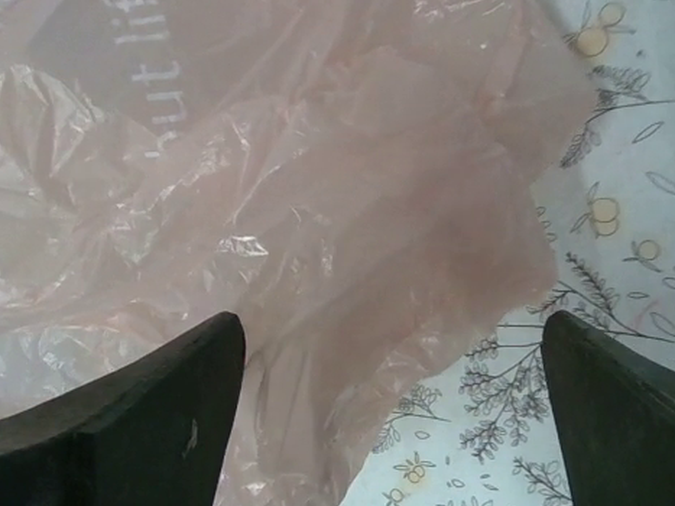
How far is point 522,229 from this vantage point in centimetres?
22.2

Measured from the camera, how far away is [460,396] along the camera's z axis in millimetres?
247

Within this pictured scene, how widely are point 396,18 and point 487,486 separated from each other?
0.187 m

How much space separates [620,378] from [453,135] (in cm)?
14.3

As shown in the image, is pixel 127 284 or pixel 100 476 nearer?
pixel 100 476

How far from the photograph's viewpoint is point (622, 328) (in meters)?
0.210

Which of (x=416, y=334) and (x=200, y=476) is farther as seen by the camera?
(x=416, y=334)

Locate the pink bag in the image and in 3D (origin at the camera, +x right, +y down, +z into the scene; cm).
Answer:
(211,112), at (-5.1, -5.8, 26.1)

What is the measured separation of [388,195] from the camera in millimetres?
225

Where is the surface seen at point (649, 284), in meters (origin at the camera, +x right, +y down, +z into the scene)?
(0.107, 0.011, 0.204)

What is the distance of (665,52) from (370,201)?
0.112 m

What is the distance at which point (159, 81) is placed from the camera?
269 millimetres

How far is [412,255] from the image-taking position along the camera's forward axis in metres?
0.223

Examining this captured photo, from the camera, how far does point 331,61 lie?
0.811ft

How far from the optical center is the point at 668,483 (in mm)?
78

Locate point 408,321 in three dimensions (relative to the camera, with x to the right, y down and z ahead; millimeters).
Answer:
(26, 25, 227)

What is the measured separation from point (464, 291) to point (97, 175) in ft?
0.529

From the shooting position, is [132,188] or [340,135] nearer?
[340,135]
